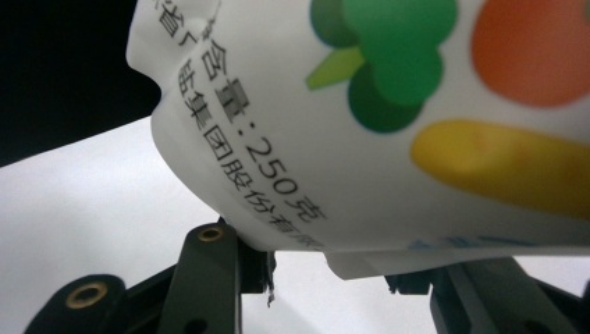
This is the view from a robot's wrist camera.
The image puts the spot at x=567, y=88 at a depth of 3 cm.
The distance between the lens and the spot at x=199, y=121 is 6 cm.
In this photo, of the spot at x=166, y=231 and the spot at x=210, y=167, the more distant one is the spot at x=166, y=231.
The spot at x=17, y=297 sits 18 cm from the camera.
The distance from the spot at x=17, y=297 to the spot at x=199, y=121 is 20 cm.
